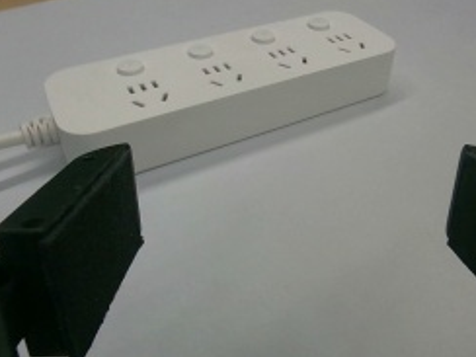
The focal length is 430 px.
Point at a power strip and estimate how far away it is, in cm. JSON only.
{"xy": [180, 98], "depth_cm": 21.4}
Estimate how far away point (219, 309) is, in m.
0.163
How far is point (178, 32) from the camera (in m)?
0.341
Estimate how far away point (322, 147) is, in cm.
23.7
